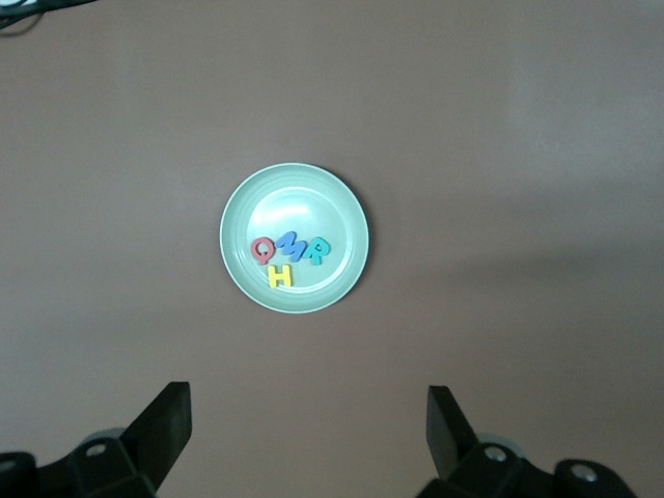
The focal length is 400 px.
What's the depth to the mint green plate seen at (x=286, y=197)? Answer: about 54.3cm
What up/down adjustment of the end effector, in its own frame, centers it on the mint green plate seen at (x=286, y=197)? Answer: 10.4cm up
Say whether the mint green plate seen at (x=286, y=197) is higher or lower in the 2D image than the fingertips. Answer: higher
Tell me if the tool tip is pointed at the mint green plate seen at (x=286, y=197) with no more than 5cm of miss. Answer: no
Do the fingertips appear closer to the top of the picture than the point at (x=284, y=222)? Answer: no
